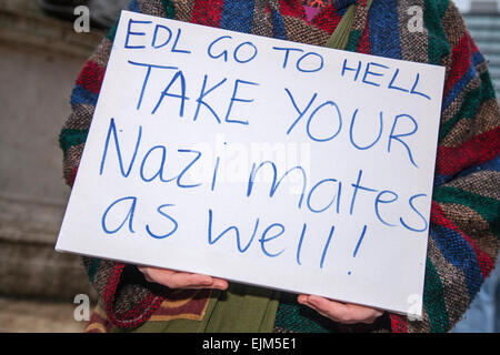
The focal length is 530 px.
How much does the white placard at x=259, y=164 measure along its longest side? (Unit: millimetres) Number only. 420
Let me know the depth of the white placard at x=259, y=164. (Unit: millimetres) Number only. 649
